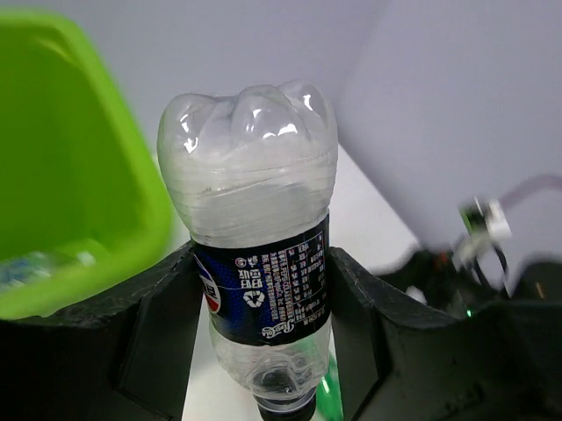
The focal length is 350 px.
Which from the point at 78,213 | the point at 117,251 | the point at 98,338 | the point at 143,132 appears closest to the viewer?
the point at 98,338

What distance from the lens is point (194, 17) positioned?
0.55 meters

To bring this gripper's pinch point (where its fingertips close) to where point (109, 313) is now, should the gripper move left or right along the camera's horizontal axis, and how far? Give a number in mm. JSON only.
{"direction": "left", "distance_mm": 30}

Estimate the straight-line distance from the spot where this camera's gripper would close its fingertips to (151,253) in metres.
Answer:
0.10

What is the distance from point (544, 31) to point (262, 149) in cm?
63.8

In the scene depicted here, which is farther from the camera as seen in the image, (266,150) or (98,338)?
(266,150)

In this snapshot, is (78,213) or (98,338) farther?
(78,213)

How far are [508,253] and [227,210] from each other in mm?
732

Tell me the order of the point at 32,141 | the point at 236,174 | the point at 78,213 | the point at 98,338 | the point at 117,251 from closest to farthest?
the point at 98,338, the point at 236,174, the point at 117,251, the point at 32,141, the point at 78,213

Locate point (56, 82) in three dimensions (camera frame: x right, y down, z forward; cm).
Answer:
(-22.1, -13.0, 33.6)

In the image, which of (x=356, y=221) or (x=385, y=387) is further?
(x=356, y=221)

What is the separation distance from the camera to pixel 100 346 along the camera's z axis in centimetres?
6.2

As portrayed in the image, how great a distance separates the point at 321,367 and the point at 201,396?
43.2 cm

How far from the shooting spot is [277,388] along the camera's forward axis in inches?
5.40

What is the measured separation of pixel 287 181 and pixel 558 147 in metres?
0.64

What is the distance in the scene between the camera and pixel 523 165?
1.965 feet

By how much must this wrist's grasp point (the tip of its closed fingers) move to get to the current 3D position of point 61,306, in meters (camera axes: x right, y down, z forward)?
(-0.115, 0.035, 0.040)

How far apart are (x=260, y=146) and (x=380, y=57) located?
0.78 m

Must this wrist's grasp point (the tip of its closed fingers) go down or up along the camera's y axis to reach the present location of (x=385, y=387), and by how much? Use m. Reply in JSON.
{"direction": "down", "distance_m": 0.018}

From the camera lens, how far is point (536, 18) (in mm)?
525

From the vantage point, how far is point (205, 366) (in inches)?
20.64

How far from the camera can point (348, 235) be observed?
74.3cm

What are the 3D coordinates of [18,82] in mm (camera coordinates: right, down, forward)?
(-267, -133, 346)

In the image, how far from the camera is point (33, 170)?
429 mm

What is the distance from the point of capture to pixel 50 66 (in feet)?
1.08

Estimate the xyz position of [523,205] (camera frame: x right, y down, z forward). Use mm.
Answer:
(440, -15, 619)

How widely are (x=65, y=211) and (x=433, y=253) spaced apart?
1.666ft
